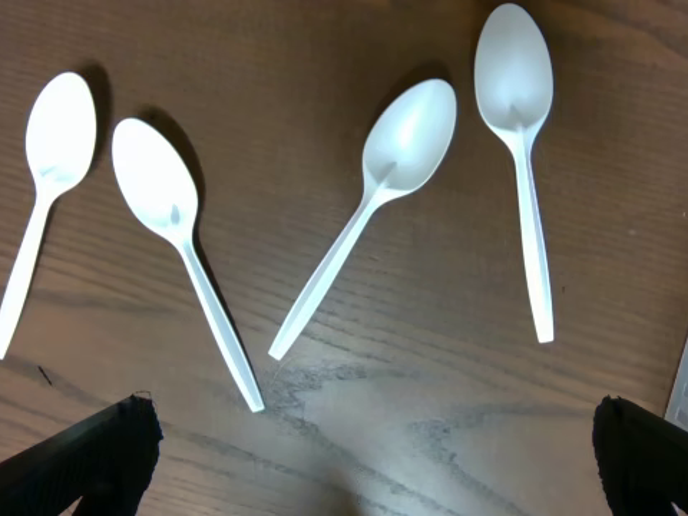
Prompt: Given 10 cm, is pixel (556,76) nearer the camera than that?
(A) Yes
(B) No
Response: (B)

